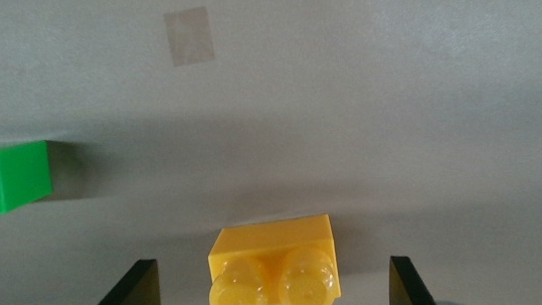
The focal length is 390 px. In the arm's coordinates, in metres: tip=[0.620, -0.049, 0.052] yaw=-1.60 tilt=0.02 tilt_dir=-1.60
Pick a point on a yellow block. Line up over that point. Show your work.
Yellow block: pixel (274, 264)
Going straight down, the gripper lands at: (279, 229)
Gap right in the image ≈ -0.003 m
Gap up in the image ≈ -0.012 m
Image right, in the arm's axes = (cos(yaw), sin(yaw)) = (cos(-1.60), sin(-1.60)) = (-0.029, -1.000)
Image up, in the arm's axes = (-sin(yaw), cos(yaw)) = (1.000, -0.029)
Move = gap right × image right + gap up × image up = -0.003 × (-0.029, -1.000) + (-0.012) × (1.000, -0.029) = (-0.012, 0.003) m
Target = tip + move = (0.620, -0.049) + (-0.012, 0.003) = (0.608, -0.046) m
Length of the move = √((-0.012)² + 0.003²) = 0.012 m
Lined up before the move (within 0.02 m)? 0.012 < 0.02, so yes
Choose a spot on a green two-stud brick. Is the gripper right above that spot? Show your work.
Green two-stud brick: pixel (12, 174)
Going straight down, the gripper lands at: (279, 229)
Gap right in the image ≈ -0.131 m
Gap up in the image ≈ 0.034 m
Image right, in the arm's axes = (cos(yaw), sin(yaw)) = (cos(-1.60), sin(-1.60)) = (-0.029, -1.000)
Image up, in the arm's axes = (-sin(yaw), cos(yaw)) = (1.000, -0.029)
Move = gap right × image right + gap up × image up = -0.131 × (-0.029, -1.000) + 0.034 × (1.000, -0.029) = (0.038, 0.130) m
Target = tip + move = (0.620, -0.049) + (0.038, 0.130) = (0.658, 0.081) m
Length of the move = √(0.038² + 0.130²) = 0.135 m
Lined up (within 0.02 m)? 0.135 ≥ 0.02, so no
